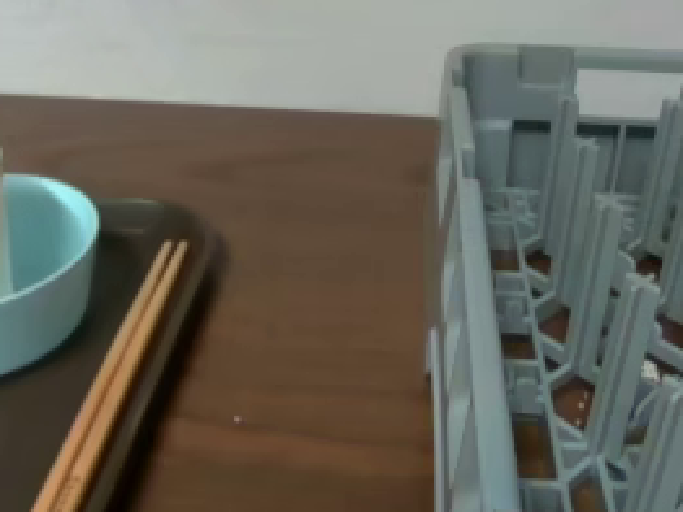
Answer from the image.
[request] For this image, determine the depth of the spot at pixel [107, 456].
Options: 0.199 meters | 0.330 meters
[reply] 0.330 meters
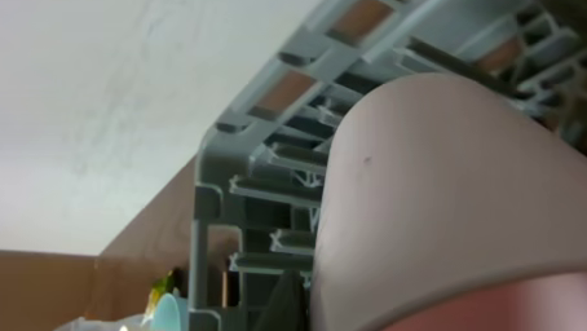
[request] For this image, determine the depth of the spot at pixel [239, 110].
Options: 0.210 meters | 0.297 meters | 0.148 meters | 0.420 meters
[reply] 0.297 meters
